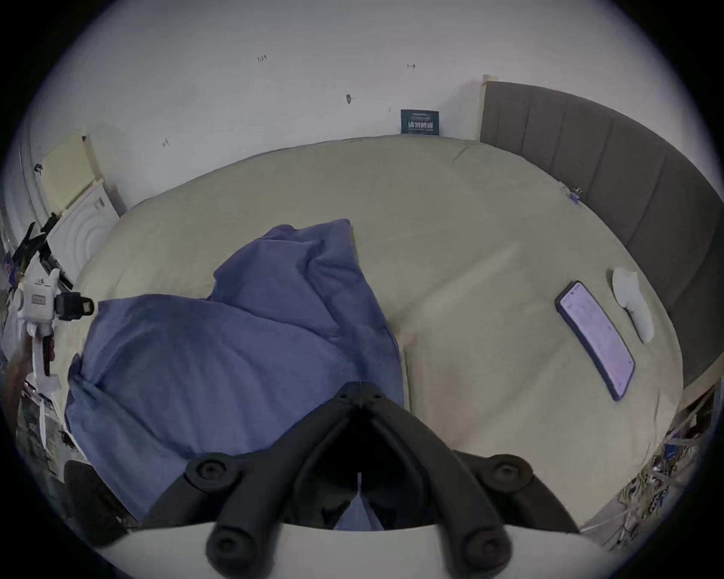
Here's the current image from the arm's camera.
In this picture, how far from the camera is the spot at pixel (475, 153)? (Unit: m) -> roughly 0.515 m
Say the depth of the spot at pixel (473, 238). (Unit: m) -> roughly 0.259 m
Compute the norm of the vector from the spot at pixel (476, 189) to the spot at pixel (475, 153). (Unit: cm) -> roughly 30.7 cm
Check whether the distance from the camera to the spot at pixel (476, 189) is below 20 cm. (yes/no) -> no
